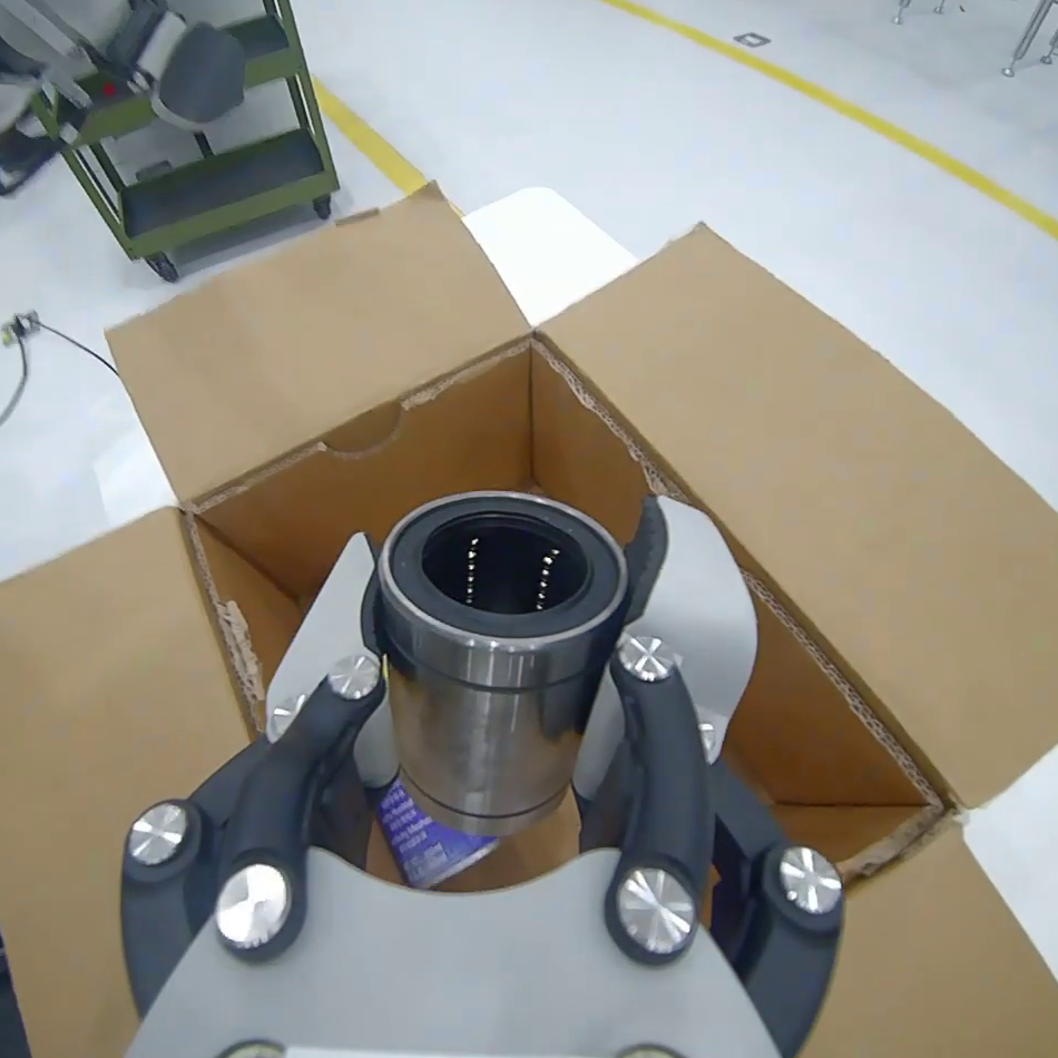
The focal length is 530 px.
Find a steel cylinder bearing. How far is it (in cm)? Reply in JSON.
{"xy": [499, 665], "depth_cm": 9.2}
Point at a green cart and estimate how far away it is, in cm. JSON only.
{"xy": [228, 165], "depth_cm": 155.3}
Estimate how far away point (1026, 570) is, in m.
0.207
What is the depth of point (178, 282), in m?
1.563
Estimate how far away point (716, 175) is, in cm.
167.3
